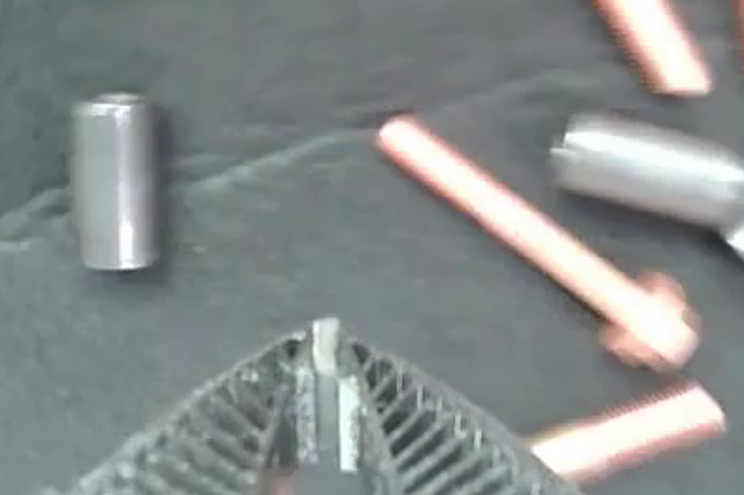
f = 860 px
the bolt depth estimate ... 17.0 cm.
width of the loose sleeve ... 1.9 cm.
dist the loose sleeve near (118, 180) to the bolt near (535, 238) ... 8.3 cm.
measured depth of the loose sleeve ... 16.9 cm.
